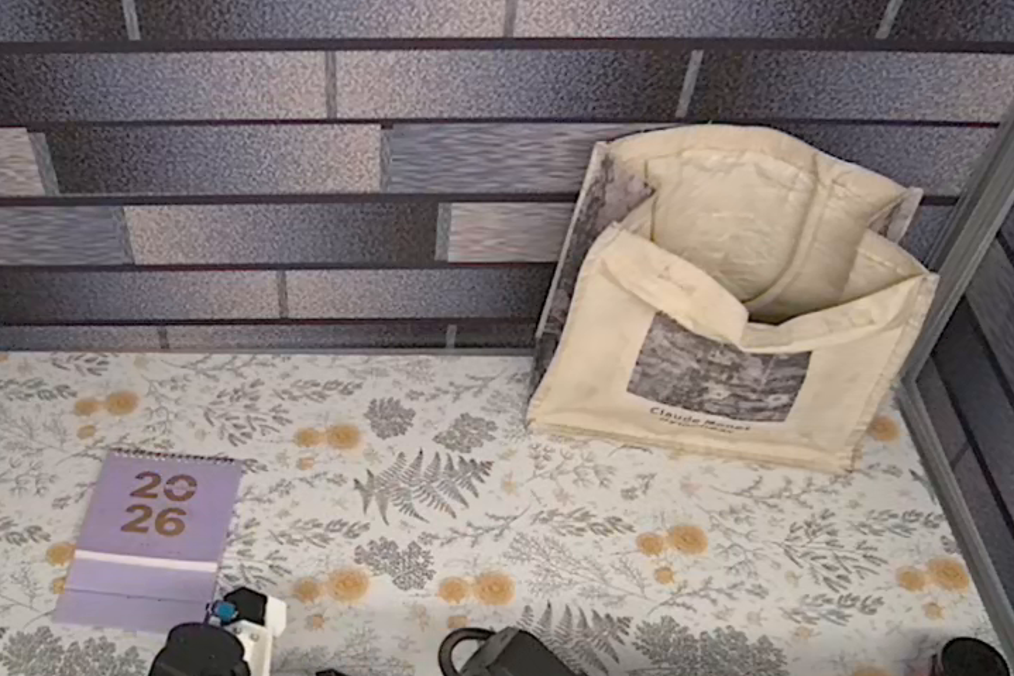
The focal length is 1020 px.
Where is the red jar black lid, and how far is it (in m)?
(963, 675), 0.921 m
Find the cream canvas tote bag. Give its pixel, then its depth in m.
(753, 295), 1.135 m
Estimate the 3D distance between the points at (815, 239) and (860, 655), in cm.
41.8
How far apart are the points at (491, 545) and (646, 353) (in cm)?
25.7
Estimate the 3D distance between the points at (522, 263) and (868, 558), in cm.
48.3
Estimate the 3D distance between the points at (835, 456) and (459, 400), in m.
0.42
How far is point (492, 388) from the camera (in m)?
1.21
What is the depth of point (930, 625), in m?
1.00
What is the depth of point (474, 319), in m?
1.24
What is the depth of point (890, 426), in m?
1.17
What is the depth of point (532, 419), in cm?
117.0
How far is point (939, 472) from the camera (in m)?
1.19
